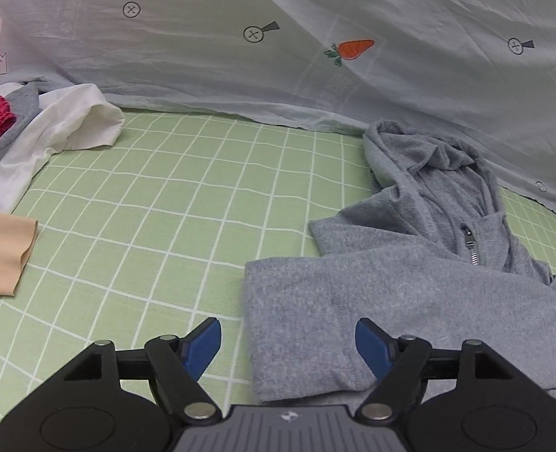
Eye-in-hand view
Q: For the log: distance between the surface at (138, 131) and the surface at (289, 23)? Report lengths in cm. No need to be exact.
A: 25 centimetres
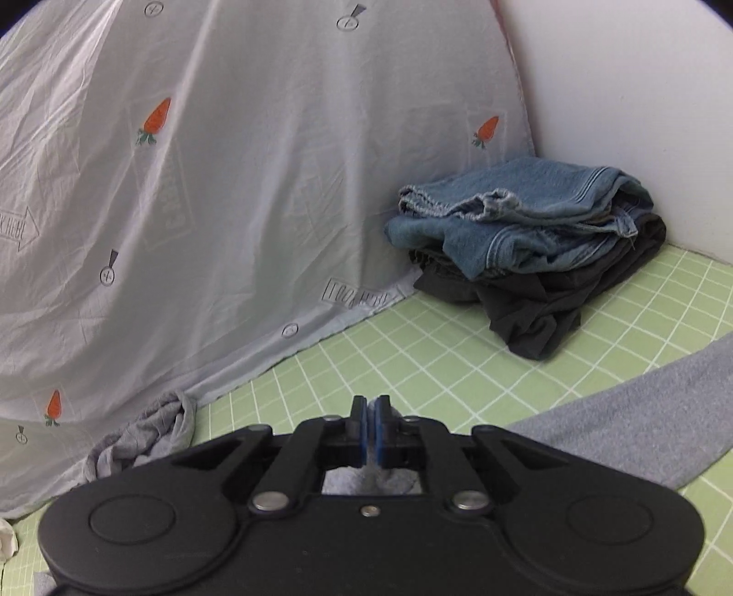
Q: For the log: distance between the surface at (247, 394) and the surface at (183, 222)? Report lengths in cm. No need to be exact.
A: 25 centimetres
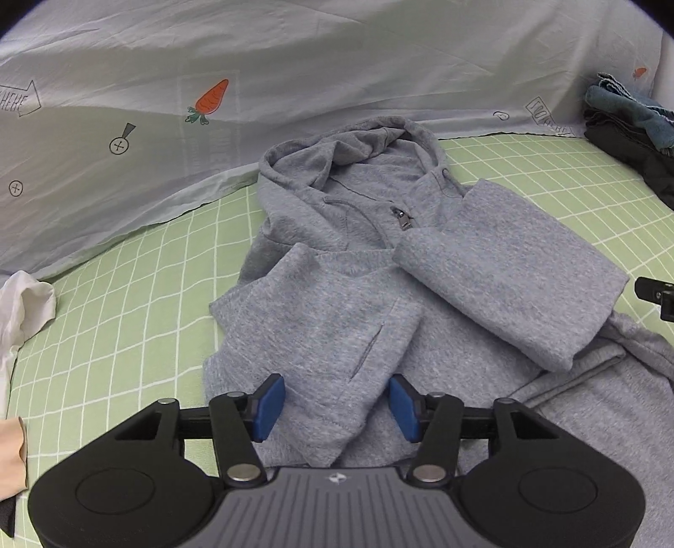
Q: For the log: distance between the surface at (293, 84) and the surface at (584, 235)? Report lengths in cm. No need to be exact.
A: 39 centimetres
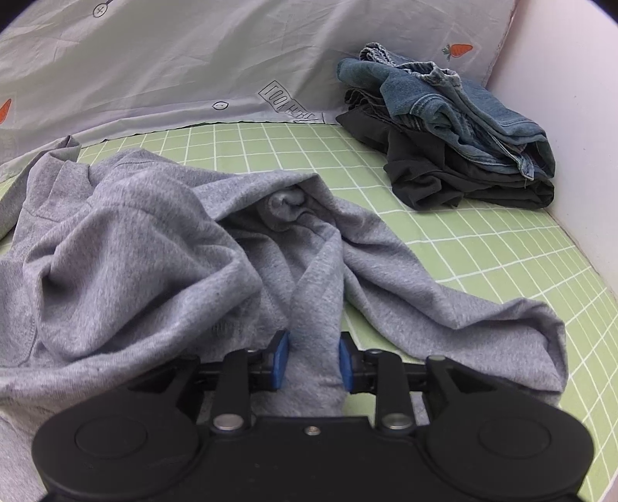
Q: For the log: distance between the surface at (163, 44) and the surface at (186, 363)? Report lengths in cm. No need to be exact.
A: 48 centimetres
